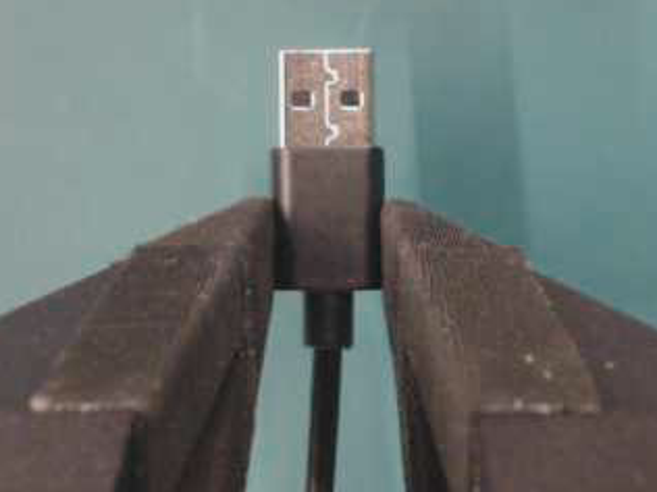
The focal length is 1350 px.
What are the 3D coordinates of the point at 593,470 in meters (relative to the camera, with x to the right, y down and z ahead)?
(0.016, 0.013, 0.079)

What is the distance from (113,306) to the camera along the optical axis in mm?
108

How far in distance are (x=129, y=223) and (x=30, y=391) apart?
97mm

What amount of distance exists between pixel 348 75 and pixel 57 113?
44 mm

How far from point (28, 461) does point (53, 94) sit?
0.11m

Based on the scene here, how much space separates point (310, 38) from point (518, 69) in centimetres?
2.8

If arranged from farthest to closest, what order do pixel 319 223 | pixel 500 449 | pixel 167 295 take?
pixel 319 223, pixel 167 295, pixel 500 449

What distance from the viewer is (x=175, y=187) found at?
184 mm

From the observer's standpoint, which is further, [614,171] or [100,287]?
[614,171]

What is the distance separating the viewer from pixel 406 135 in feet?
0.59

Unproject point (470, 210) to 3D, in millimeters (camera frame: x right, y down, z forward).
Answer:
(19, -5, 178)

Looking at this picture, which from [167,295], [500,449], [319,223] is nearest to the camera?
[500,449]

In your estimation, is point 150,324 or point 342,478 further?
point 342,478

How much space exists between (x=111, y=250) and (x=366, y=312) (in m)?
0.04

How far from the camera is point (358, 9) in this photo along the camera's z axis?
180mm

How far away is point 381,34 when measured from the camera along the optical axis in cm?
17.9

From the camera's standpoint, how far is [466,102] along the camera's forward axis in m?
0.18

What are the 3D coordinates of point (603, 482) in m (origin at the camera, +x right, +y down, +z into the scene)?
(0.016, 0.014, 0.078)

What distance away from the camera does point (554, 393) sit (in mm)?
89

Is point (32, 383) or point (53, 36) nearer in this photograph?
point (32, 383)

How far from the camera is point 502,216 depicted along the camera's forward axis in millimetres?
178

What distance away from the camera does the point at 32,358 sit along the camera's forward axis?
95 mm

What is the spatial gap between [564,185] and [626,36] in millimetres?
21
